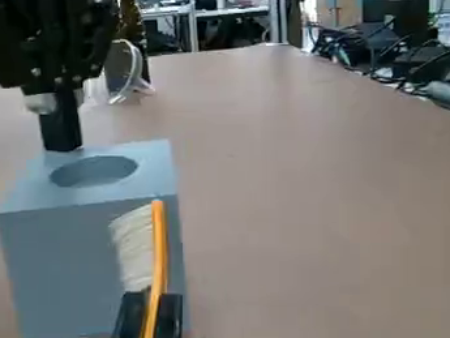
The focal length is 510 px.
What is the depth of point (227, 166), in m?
0.513
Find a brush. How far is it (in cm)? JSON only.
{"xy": [140, 232], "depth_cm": 20.3}
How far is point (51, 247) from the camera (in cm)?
24.8
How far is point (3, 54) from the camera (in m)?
0.283
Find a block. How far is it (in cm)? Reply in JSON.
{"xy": [61, 204], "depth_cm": 24.3}
